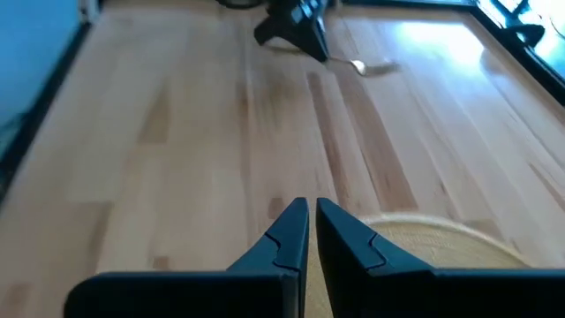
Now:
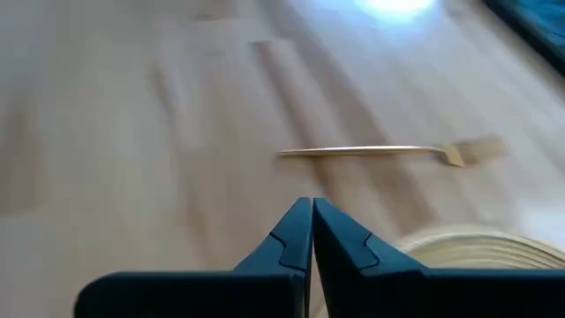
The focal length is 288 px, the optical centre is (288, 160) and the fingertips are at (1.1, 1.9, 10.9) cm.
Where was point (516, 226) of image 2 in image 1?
[485, 228]
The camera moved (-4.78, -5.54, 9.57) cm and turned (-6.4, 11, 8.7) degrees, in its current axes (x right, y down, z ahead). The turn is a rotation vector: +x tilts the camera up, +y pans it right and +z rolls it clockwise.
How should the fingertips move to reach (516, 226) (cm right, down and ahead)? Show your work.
Same point in image 1: (485, 228)
Lens distortion: small
Without the rotation = (485, 228) rotated by (6.4, -11, -8.7) degrees = (415, 167)
Disparity in x = 415 - 516 = -101 px
Pixels from centre = 415 - 288 = 127 px
Depth = (focal length * move right - pixels from centre * move ahead) / disparity = (288 * (-4.78) - 127 * 9.57) / (-101) = (-1376.64 - 1215.39) / (-101) = -2592.03 / (-101) = 25.7 cm
Right of the camera: about 20.6 cm
Down from the camera: about 6.0 cm
Offset = (right, down, depth) - fingertips = (20.6, 6.0, 25.7) - (1.1, 1.9, 10.9) = (19.5, 4.1, 14.8) cm
Between the fingers? no
